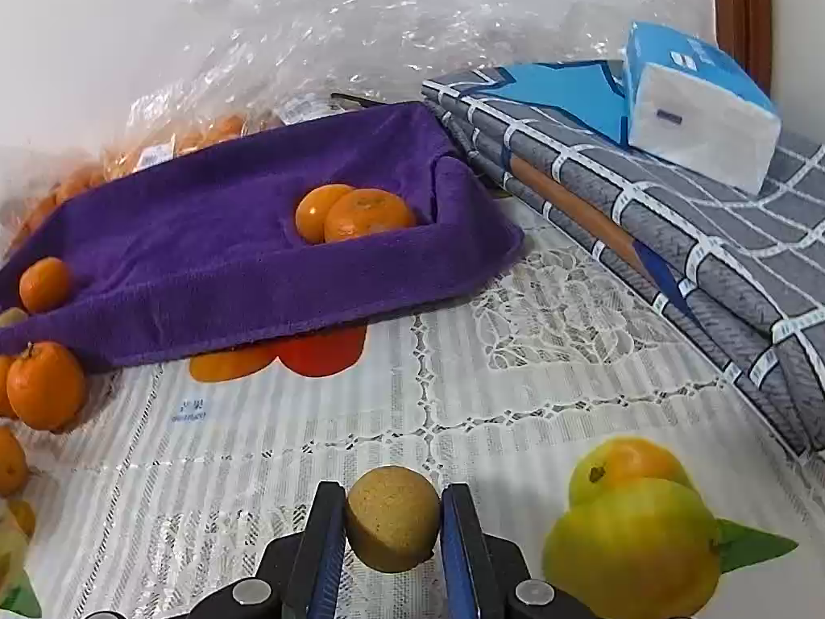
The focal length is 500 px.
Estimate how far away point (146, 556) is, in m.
0.146
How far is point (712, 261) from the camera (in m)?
0.143
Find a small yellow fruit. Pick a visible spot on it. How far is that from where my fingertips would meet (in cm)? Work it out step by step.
Where the fingertips would meet: at (398, 509), depth ≈ 12.9 cm
Small yellow fruit: at (394, 508), depth ≈ 10.7 cm
Ahead = object depth − fingertip depth = 10.7 − 12.9 = -2.2 cm
Right of the fingertips ≈ -0.1 cm
Down from the fingertips ≈ -0.6 cm
Distance = √(ahead² + right² + down²) = √((-2.2)² + (-0.1)² + (-0.6)²) = 2.3 cm
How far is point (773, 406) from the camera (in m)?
0.132
